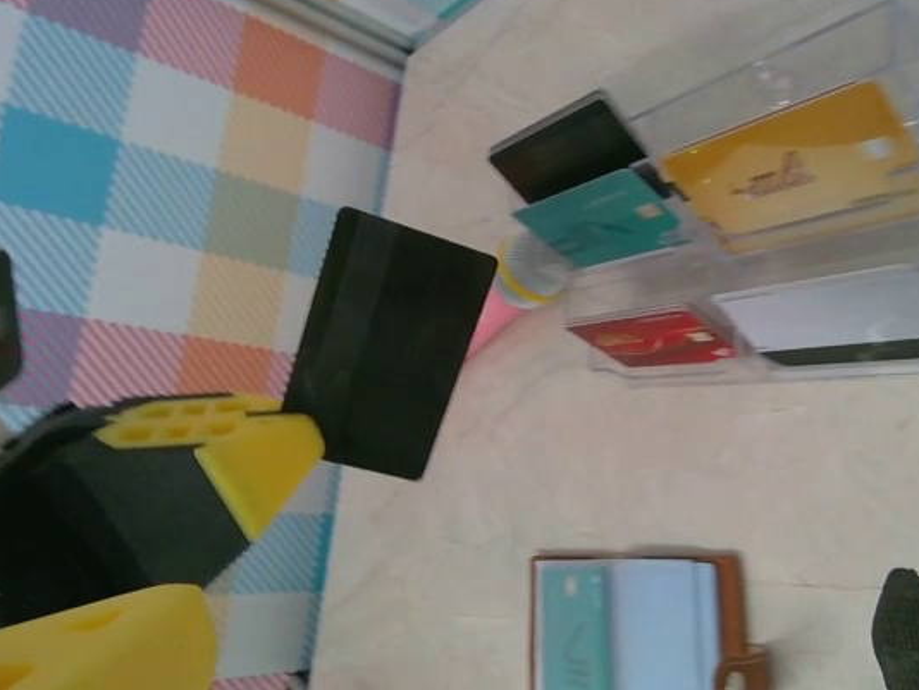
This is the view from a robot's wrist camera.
**Question:** How far must the end effector travel sideways and vertically to aim directly at the teal card at 572,653?
**Answer:** 17mm right, 250mm down

**Question:** Estimate the vertical offset, in the end effector's frame, from the end-effector axis to the brown card holder at 646,666.
**Answer:** 221mm down

**Question:** How much more forward travel do the fingers need to be level with the black card at 386,343?
**Answer:** 135mm

**Question:** Is the brown card holder at 646,666 left or right of the robot hand?
**Answer:** right

**Question:** Need the left-right offset of the black card at 386,343 wrt the fingertips.
**Answer:** 52mm left

